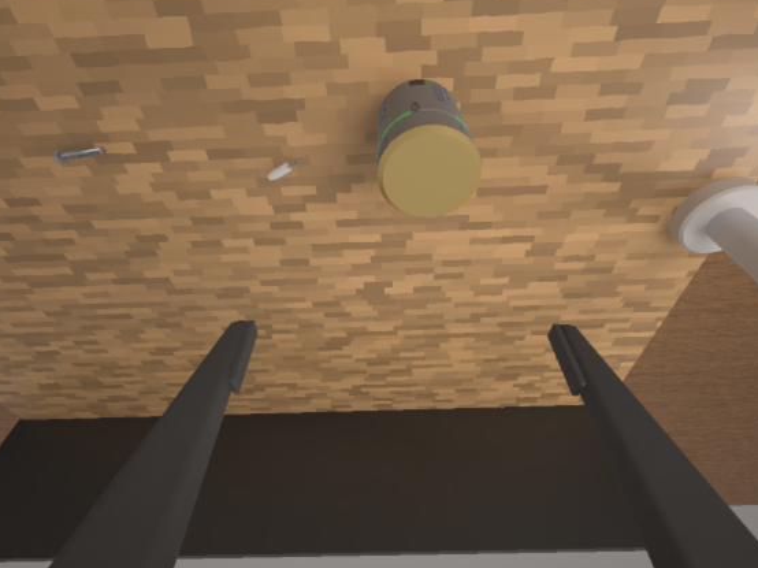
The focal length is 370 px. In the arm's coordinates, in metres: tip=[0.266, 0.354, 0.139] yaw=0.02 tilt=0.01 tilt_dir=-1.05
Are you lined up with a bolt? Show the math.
Bolt: pixel (73, 155)
Where the gripper would land: (392, 148)
Error right in the picture ≈ -0.302 m
Error up in the picture ≈ -0.057 m
Picture right, in the arm's axes = (cos(yaw), sin(yaw)) = (cos(0.02), sin(0.02)) = (1.000, 0.020)
Picture up, in the arm's axes = (-sin(yaw), cos(yaw)) = (-0.020, 1.000)
Move = error right × picture right + error up × picture up = -0.302 × (1.000, 0.020) + (-0.057) × (-0.020, 1.000) = (-0.301, -0.063) m
Goal = tip + move = (0.266, 0.354) + (-0.301, -0.063) = (-0.035, 0.291) m
Distance to move = √((-0.301)² + (-0.063)²) = 0.308 m
Lined up (within 0.02 m)? 0.308 ≥ 0.02, so no
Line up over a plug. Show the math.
Plug: pixel (281, 170)
Where the gripper would land: (392, 148)
Error right in the picture ≈ -0.105 m
Error up in the picture ≈ -0.071 m
Picture right, in the arm's axes = (cos(yaw), sin(yaw)) = (cos(0.02), sin(0.02)) = (1.000, 0.020)
Picture up, in the arm's axes = (-sin(yaw), cos(yaw)) = (-0.020, 1.000)
Move = error right × picture right + error up × picture up = -0.105 × (1.000, 0.020) + (-0.071) × (-0.020, 1.000) = (-0.104, -0.073) m
Goal = tip + move = (0.266, 0.354) + (-0.104, -0.073) = (0.162, 0.281) m
Distance to move = √((-0.104)² + (-0.073)²) = 0.127 m
Lined up already (within 0.02 m)? 0.127 ≥ 0.02, so no
